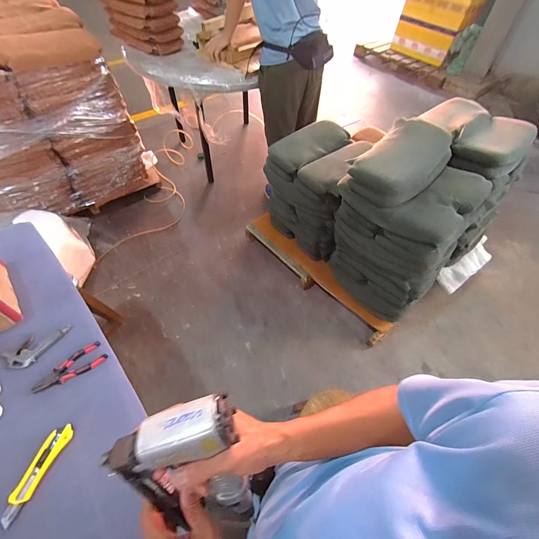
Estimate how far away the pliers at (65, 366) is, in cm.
69.2
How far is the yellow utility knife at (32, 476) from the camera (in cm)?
57.5
